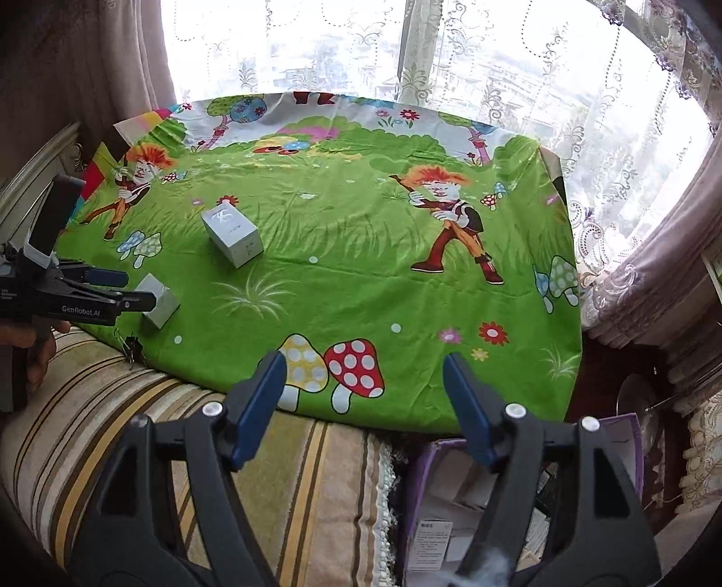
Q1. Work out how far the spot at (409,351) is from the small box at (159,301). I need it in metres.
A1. 0.260 m.

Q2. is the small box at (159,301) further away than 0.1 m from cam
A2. Yes.

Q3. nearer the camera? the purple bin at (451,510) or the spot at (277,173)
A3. The purple bin at (451,510).

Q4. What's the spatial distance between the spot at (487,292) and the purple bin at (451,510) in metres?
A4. 0.266 m.

